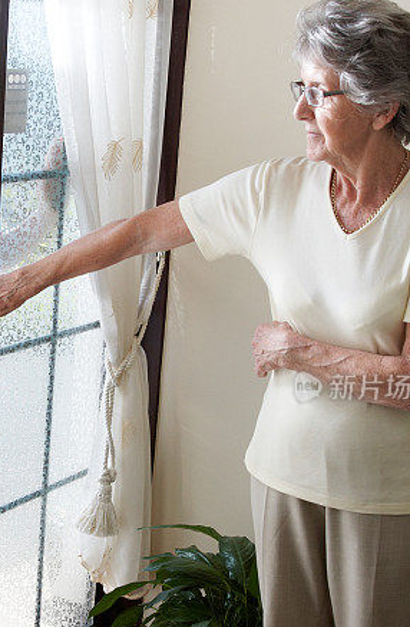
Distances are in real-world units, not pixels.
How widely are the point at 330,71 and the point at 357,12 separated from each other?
0.35ft

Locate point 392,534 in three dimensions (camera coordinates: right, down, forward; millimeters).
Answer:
(351, 415, 2246)

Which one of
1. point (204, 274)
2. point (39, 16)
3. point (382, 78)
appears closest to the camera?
point (382, 78)

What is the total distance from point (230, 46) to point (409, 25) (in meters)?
0.97

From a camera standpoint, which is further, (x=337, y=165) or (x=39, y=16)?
(x=39, y=16)

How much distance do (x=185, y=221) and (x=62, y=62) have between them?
0.51m

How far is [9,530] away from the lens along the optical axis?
2878mm

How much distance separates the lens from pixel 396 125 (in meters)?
2.21

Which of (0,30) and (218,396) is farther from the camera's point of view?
(218,396)

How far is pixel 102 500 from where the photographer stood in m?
2.97

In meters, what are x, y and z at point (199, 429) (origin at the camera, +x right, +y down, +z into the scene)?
(-0.01, 0.31, 3.21)

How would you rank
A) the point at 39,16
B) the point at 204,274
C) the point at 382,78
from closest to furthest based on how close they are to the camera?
1. the point at 382,78
2. the point at 39,16
3. the point at 204,274

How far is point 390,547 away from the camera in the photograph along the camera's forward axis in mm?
2253

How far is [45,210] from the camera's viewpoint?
2.80 metres

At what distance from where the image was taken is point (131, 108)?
2881 millimetres

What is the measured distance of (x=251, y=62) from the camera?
9.85 ft

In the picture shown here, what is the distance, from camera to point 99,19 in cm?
273

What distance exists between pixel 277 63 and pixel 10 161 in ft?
2.41

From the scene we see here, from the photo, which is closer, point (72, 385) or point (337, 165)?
point (337, 165)

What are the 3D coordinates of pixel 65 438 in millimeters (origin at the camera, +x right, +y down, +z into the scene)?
(-358, 319, 3040)

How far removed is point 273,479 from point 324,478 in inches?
4.6

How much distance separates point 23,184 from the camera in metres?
2.71

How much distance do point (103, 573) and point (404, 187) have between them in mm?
1391
